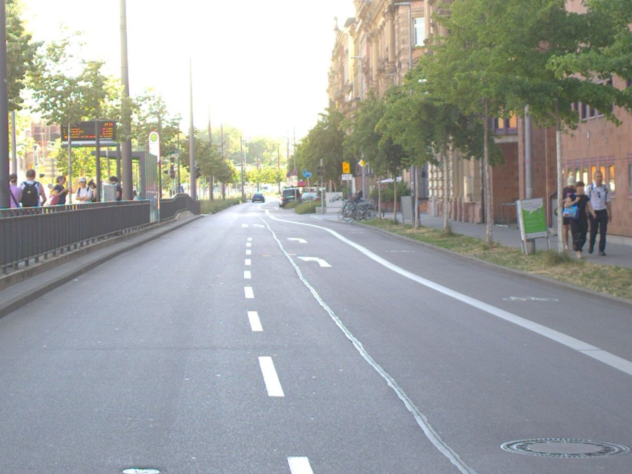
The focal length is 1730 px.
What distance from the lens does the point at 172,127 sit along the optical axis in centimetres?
7469

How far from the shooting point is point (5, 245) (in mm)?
24112

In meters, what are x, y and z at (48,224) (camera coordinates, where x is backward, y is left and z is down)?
(-29.27, 4.54, -0.20)

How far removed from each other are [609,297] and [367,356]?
9801 millimetres

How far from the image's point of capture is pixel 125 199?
48451 mm

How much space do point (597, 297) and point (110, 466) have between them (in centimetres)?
1725

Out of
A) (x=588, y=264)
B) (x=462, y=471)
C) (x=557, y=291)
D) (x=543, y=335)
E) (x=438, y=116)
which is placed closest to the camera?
(x=462, y=471)

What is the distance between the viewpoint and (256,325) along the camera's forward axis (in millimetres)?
19991

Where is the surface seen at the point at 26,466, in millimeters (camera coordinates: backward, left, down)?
(-9812, 1648, 1298)

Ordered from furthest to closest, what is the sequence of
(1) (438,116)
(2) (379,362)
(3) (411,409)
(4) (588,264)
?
1. (1) (438,116)
2. (4) (588,264)
3. (2) (379,362)
4. (3) (411,409)

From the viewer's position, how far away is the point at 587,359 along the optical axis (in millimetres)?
16309

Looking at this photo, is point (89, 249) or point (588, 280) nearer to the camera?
point (588, 280)

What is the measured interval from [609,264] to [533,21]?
5.10m

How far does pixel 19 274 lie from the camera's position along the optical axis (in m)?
25.5

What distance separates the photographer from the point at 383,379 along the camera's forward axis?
47.2 feet

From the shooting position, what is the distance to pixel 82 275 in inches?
1146

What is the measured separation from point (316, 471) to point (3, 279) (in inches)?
595

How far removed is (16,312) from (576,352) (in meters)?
7.17

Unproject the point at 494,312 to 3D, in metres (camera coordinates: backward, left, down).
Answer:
(-22.30, -2.29, 0.96)

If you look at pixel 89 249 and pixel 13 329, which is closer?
pixel 13 329

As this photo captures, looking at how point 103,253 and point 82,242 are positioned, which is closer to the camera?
point 82,242

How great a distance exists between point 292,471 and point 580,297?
16742 millimetres

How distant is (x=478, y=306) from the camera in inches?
927
